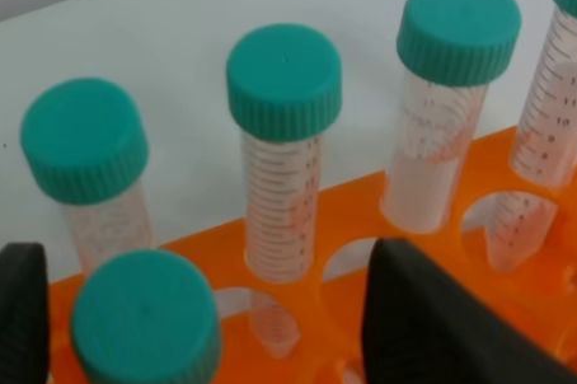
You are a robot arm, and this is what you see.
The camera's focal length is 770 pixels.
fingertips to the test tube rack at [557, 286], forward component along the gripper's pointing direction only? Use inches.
Approx. 1.6 inches.
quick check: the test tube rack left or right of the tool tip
Right.
